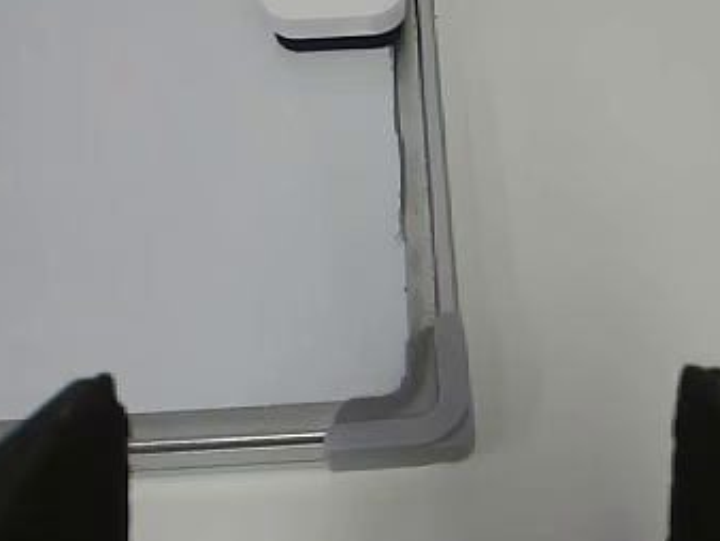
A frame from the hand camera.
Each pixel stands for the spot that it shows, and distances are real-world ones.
> Compute the norm of the vector from pixel x=309, y=514 to pixel x=22, y=182.
0.177 m.
> Quick one: pixel x=309, y=514 nearer the lens than pixel x=275, y=209?
Yes.
> Depth reading at pixel x=86, y=90?
0.435 m.
> How far does pixel x=297, y=67 lie from the point of view of this shot?
0.432 m.
> Kindly provide the distance between pixel x=297, y=67 and pixel x=275, y=209.
0.074 m.
> I'd like the distance from the camera to pixel x=22, y=182.
0.410 m.
